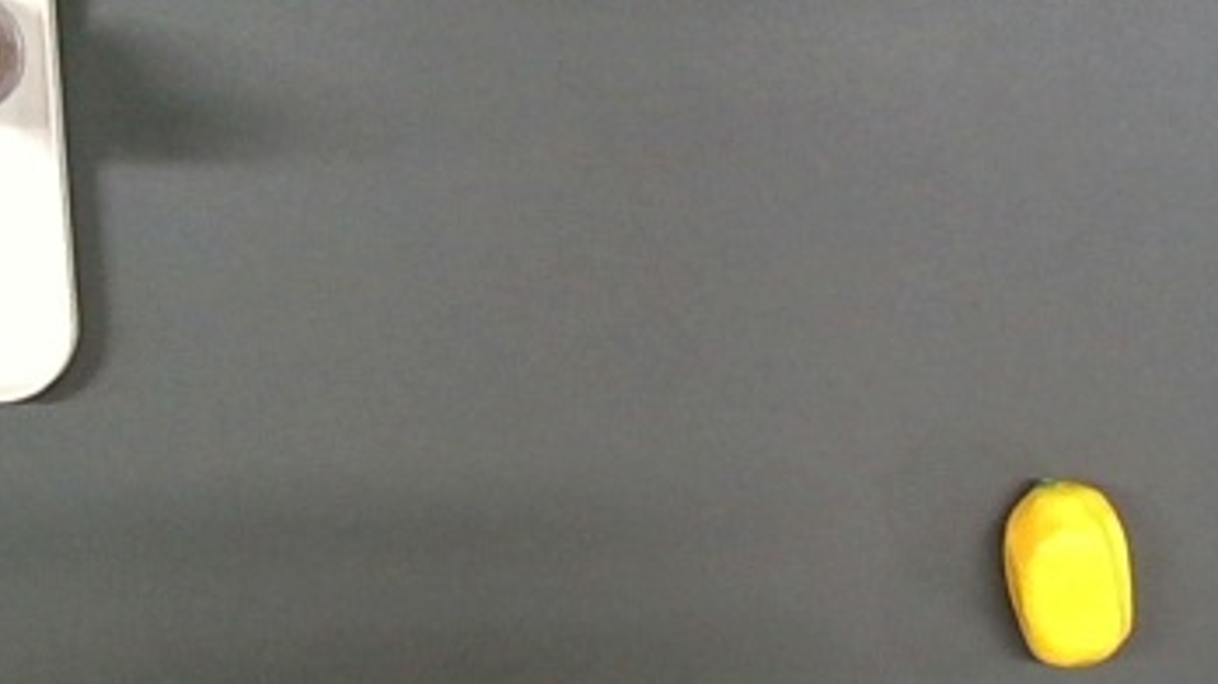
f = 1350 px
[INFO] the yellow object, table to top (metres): 0.044
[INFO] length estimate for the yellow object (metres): 0.077
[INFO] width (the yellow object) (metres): 0.051
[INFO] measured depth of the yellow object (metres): 0.549
